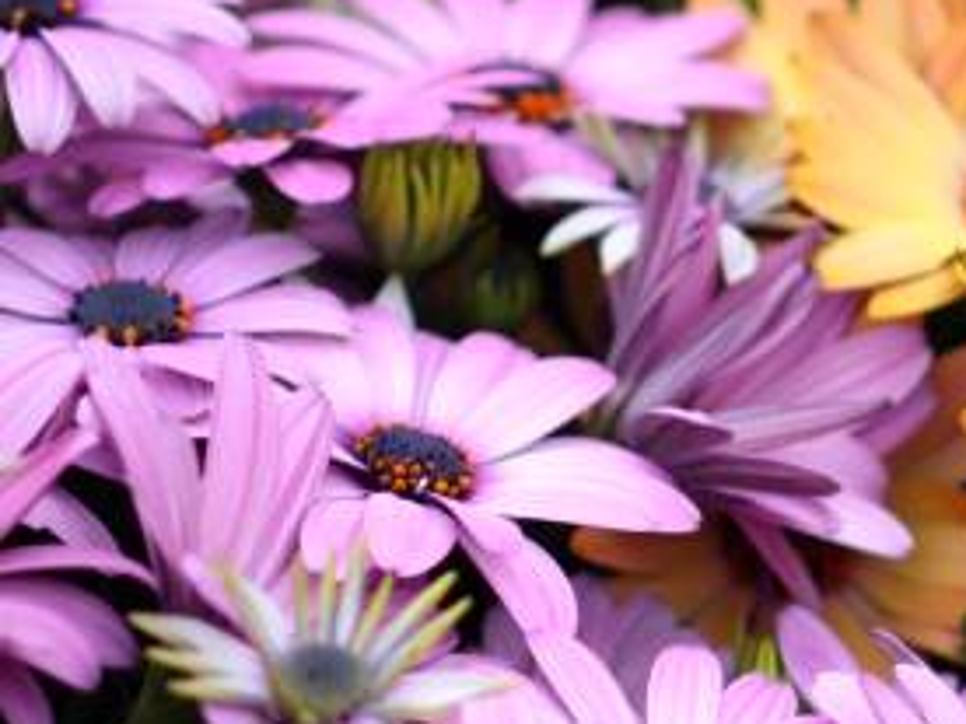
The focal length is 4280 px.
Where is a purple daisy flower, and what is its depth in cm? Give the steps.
Pixel: (509, 61)
Edge pixels: (257, 29), (764, 92)
Size in pixels = sqrt((764 - 257)^2 + (92 - 29)^2) = 511 px
Physical size ≈ 6.3 cm
Distance from the camera = focal length * physical size / size in pixels = 4280 * 6.3 / 511 = 52.8 cm
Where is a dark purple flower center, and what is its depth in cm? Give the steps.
Pixel: (131, 313)
Edge pixels: (71, 306), (190, 320)
Size in pixels = sqrt((190 - 71)^2 + (320 - 306)^2) = 120 px
Physical size ≈ 1.3 cm
Distance from the camera = focal length * physical size / size in pixels = 4280 * 1.3 / 120 = 46.4 cm
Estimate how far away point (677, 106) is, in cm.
52.1
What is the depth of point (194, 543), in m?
0.42
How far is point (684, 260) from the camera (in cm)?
47.6
